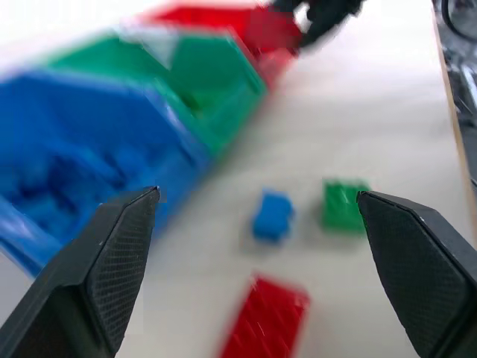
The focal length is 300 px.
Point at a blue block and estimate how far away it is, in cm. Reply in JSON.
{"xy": [273, 216], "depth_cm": 19.9}
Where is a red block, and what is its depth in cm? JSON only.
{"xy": [265, 330], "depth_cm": 14.0}
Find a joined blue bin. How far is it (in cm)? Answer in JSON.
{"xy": [98, 156], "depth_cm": 24.5}
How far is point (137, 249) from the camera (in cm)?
8.0
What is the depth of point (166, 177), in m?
0.193
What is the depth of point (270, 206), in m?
0.206
